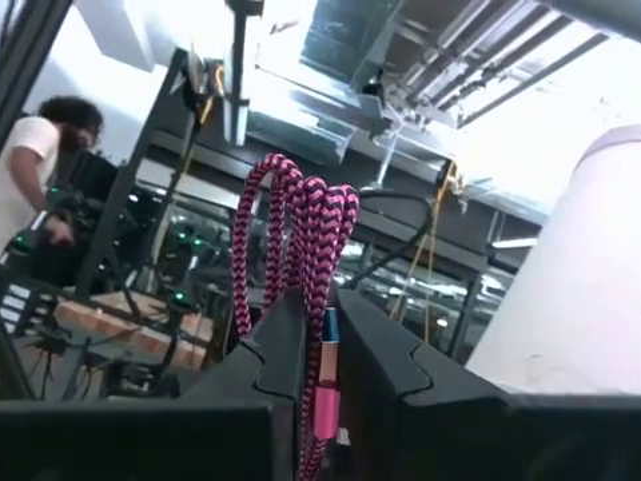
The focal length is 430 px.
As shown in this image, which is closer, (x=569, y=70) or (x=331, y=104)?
(x=569, y=70)

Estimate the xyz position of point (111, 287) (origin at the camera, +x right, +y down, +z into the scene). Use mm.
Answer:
(-983, 223, 1969)

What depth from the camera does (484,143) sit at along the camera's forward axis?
4115mm

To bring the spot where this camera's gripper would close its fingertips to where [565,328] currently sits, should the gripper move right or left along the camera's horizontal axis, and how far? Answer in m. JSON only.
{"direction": "right", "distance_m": 0.146}

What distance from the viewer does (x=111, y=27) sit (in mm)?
3426

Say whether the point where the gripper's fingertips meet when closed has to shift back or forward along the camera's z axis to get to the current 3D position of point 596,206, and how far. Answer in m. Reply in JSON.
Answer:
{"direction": "forward", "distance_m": 0.194}

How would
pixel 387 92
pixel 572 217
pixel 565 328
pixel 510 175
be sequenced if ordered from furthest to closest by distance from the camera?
pixel 510 175, pixel 387 92, pixel 572 217, pixel 565 328

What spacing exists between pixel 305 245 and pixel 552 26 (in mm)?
3429

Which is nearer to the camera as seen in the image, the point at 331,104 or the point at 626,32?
the point at 626,32

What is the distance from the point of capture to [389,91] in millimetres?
3839

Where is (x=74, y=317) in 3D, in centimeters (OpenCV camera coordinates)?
(-86.4, 26.9, 145.4)

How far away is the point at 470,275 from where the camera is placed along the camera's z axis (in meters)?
4.444

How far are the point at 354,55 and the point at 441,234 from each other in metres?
1.947

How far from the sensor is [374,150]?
15.028 feet

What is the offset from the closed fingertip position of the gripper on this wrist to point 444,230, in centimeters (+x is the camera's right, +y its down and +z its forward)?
(122.7, -12.0, 436.2)

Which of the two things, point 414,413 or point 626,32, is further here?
point 626,32

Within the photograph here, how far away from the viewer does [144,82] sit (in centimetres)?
367.4

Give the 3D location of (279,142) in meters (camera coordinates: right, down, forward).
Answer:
(-0.436, -1.038, 4.572)

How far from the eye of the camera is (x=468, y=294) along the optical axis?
441.8 centimetres

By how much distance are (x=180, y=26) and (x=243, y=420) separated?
3.856m

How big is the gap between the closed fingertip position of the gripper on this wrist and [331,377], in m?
0.019

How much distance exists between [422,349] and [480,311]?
4.640m

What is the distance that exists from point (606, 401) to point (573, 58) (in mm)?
3643

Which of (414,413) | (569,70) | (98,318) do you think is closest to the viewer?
(414,413)

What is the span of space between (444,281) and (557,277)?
4278 mm

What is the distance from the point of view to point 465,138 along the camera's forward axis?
411.4 centimetres

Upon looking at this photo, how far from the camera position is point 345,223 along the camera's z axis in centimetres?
9.9
